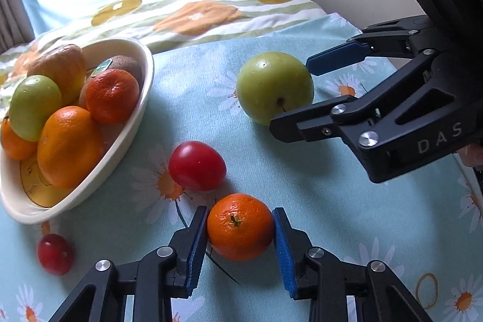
Question: Width across the red cherry tomato at 195,166, please.
(A) 3 centimeters
(B) 2 centimeters
Answer: A

Question: From this vantage point, how far off is the red cherry tomato at 195,166?
(A) 26 centimeters
(B) 57 centimeters
(C) 5 centimeters
(D) 12 centimeters
Answer: D

Question: Measure the straight-line distance from the red cherry tomato at 195,166 to the green apple at 273,83.
(A) 7 centimeters
(B) 4 centimeters
(C) 13 centimeters
(D) 2 centimeters
Answer: A

